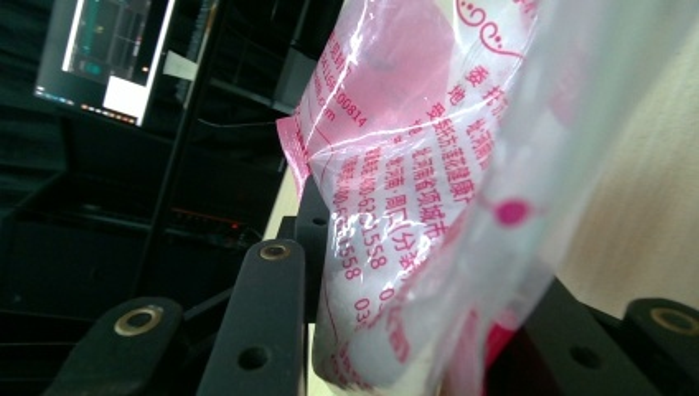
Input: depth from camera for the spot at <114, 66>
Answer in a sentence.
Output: In this image, the depth of the spot at <114, 66> is roughly 5 feet.
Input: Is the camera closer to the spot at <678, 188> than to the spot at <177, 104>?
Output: yes
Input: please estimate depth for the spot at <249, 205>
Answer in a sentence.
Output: The distance from the camera to the spot at <249, 205> comes out to 5 feet.
